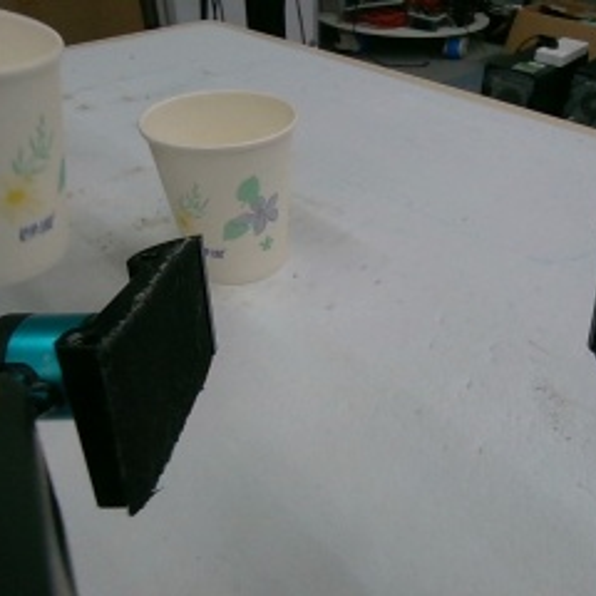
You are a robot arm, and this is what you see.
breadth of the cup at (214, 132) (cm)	6
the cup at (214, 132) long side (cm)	10
